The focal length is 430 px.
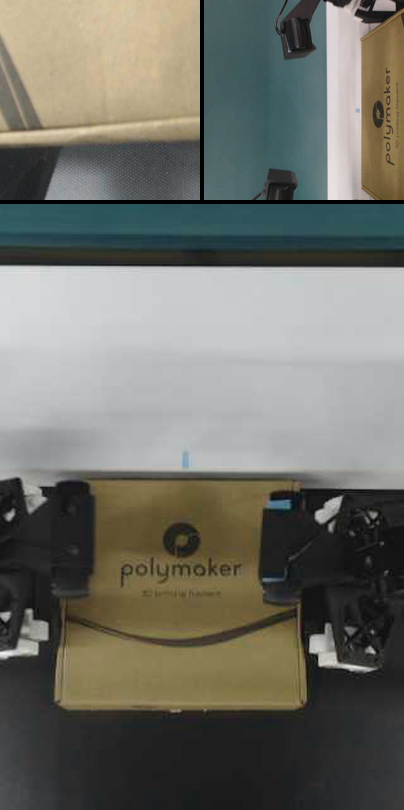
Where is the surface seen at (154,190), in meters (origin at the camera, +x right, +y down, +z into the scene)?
(0.023, 0.039, 0.184)

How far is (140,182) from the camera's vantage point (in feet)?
0.60

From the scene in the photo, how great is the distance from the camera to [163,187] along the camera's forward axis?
183 millimetres

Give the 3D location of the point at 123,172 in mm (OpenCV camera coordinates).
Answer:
(10, 32, 185)

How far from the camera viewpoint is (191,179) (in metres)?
0.18

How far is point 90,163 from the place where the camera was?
187mm

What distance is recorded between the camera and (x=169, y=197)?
18.3 cm

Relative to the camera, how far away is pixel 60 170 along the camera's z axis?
18.8 cm

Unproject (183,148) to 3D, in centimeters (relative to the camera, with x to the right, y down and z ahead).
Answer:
(3.6, 2.1, 18.1)

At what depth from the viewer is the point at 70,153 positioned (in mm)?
188

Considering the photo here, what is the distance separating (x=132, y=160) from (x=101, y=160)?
1.4cm

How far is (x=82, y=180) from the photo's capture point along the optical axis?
0.615 ft

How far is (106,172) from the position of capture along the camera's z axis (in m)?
0.19
